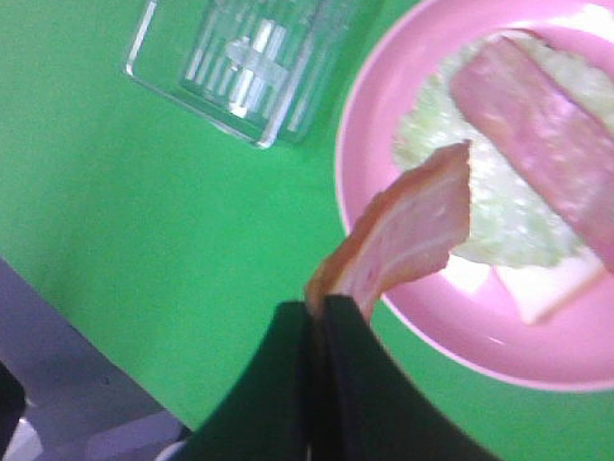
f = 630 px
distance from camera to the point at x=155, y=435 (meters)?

It's about 1.198 m away.

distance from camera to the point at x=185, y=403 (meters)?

It's about 0.452 m away.

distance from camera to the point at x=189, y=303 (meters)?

It's about 0.453 m away.

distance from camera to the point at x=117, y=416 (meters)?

It's about 1.102 m away.

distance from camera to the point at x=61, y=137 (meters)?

It's about 0.524 m away.

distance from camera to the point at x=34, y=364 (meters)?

It's about 1.081 m away.

